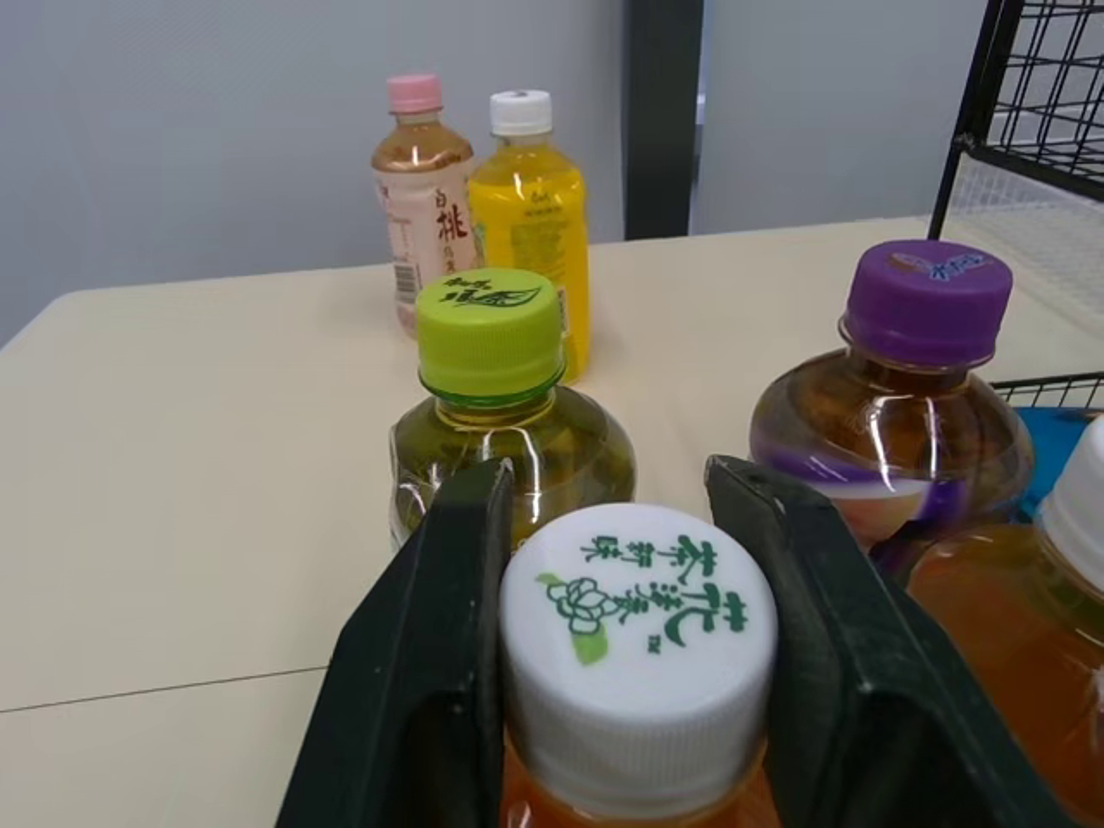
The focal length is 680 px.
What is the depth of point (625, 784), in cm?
6.4
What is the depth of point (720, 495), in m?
0.10
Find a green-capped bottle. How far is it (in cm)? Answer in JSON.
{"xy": [489, 323], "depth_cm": 12.5}
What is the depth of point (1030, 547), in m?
0.11
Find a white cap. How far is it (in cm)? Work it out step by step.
Pixel: (639, 621)
Edge pixels: (506, 661), (771, 661)
Size in the image = 771 - 506 = 265 px
Real size: about 2.6 cm
Distance from the camera = focal length * real size / size in the image = 680 * 2.6 / 265 = 6.7 cm
